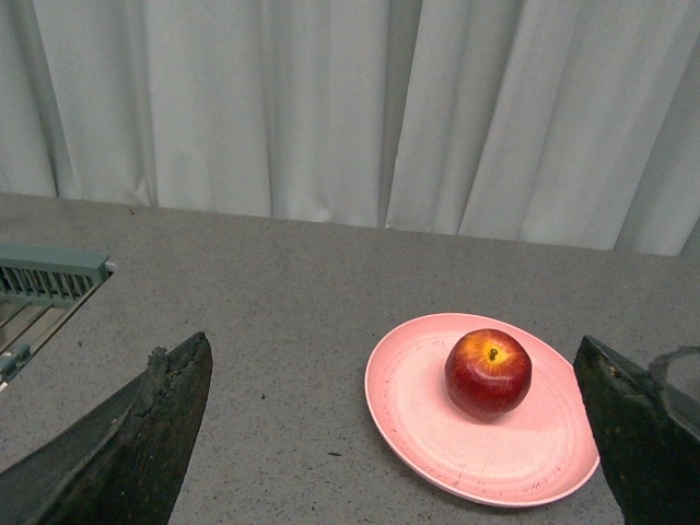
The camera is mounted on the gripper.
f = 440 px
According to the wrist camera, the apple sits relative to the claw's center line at 20.8cm down.
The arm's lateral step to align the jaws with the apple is 11.5cm right.
